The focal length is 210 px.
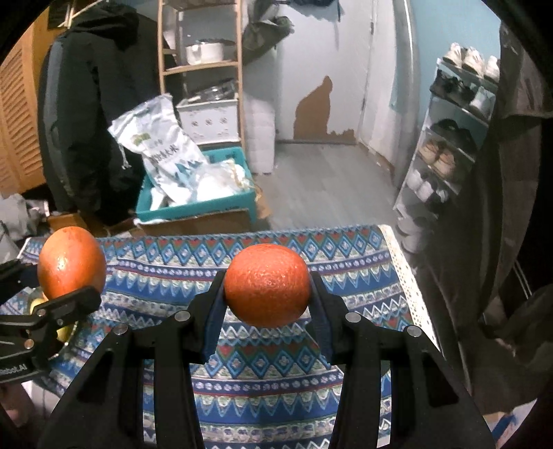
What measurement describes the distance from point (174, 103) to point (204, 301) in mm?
968

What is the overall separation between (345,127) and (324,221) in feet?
3.409

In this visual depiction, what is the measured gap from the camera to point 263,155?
1185mm

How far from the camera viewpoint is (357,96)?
1369 millimetres

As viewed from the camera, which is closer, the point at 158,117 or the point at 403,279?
the point at 403,279

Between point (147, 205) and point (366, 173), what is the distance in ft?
4.363

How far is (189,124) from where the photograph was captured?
670mm

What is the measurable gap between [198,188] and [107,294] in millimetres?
381

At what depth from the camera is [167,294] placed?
34.3 centimetres

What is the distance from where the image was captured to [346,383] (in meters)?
0.048

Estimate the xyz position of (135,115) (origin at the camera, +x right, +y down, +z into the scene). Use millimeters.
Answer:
(-376, -308, 464)

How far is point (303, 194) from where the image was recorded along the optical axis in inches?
45.35

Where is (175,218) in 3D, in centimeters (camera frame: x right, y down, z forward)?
(-25.3, -1.5, 55.3)

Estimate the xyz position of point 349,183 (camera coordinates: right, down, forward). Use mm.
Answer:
(513, -248, 1242)

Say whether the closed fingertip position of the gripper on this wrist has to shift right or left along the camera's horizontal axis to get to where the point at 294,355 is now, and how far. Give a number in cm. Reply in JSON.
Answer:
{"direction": "right", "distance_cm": 4.1}

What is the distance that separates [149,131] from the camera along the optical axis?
0.516 metres

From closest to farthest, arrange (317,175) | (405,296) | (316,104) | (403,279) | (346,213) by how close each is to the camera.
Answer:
(405,296) < (403,279) < (346,213) < (317,175) < (316,104)

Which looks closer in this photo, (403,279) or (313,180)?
(403,279)

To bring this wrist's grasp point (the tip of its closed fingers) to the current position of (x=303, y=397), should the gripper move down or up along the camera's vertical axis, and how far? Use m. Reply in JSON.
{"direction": "down", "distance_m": 0.213}

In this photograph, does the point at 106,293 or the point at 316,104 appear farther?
the point at 316,104

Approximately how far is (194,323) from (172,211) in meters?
0.521

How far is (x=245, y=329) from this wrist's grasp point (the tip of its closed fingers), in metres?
0.233

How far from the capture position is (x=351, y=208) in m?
1.080

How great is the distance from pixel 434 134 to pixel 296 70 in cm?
102.3

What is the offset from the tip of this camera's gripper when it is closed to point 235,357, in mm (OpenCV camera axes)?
(-50, 171, 150)

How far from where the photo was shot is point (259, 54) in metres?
0.642

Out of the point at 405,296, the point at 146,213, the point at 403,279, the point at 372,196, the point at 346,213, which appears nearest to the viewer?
the point at 405,296
